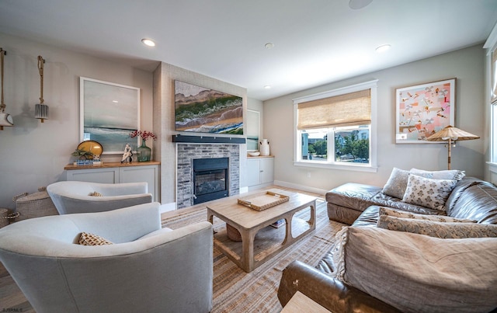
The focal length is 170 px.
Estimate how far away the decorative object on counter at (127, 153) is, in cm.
287.9
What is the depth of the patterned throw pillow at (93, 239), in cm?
91.7
